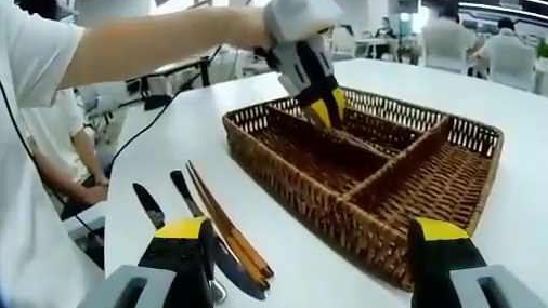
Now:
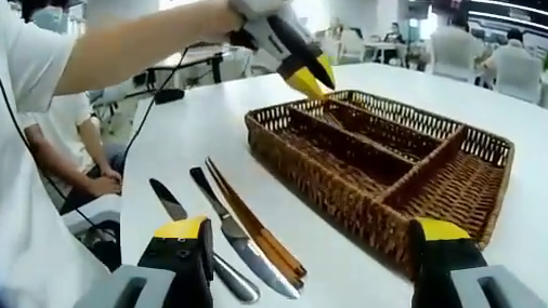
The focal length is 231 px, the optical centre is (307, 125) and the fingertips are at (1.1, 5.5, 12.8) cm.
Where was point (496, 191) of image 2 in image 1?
[483, 184]
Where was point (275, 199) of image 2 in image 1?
[249, 199]
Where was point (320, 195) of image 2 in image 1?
[291, 193]
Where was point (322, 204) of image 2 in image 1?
[293, 203]
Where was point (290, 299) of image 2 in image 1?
[258, 300]
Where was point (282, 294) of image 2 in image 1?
[249, 295]
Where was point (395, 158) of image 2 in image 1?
[371, 153]
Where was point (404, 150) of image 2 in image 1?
[385, 145]
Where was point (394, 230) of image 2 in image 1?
[362, 229]
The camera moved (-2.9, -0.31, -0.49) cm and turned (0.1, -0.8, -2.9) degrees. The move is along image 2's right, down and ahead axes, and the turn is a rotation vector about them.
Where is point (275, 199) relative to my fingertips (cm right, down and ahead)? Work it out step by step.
Same point in image 1: (249, 199)
Lens distortion: too large to triangulate
Depth ≈ 24.5 cm
Right of the camera ≈ -3.5 cm
Down from the camera ≈ 8.3 cm
Offset = (right, down, depth) − fingertips = (-3.5, 8.3, 24.5) − (1.1, 5.5, 12.8) = (-4.6, 2.8, 11.7) cm
Would the fingertips close on that exact spot? no
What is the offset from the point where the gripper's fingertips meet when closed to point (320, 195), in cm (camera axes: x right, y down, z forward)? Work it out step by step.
Same point in image 1: (291, 193)
Lens distortion: small
Without the rotation = (291, 193) rotated by (-0.1, 0.8, 2.9) degrees = (291, 193)
Shift in x = 291 − 320 = -29 px
Pixels from centre = 291 − 307 = -16 px
Depth = (focal length × move right − pixels from centre × move ahead) / shift = (231 × (-2.9) − (-16) × (-0.49)) / (-29) = (-669.9 − 7.84) / (-29) = -677.74 / (-29) = 23.4 cm
Right of the camera ≈ 1.3 cm
Down from the camera ≈ 7.4 cm
Offset = (right, down, depth) − fingertips = (1.3, 7.4, 23.4) − (1.1, 5.5, 12.8) = (0.2, 1.9, 10.6) cm
Would the fingertips close on that exact spot? no
